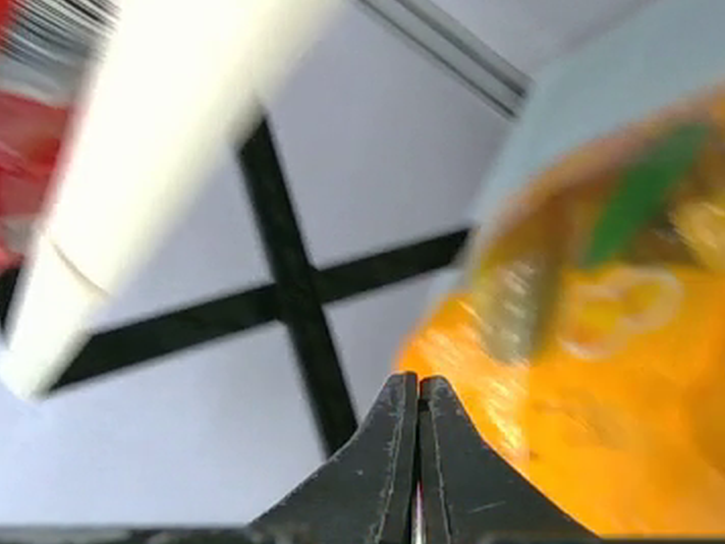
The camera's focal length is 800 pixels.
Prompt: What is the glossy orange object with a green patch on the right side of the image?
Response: It appears to be a plastic bag or package, possibly of food.

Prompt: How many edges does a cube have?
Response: A cube has twelve edges.

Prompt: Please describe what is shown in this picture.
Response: A dark gripper appears at the bottom of a blurry view containing a shiny orange package, a long cream-colored object, something red at the upper left, and crossing black strips on a pale surface.

Prompt: Which of these two is further from the camera: point column 320, row 408, the orange-yellow bag near column 721, row 363?
Response: Point column 320, row 408, it's more distant.

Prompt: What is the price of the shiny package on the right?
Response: The photo cannot show its price.

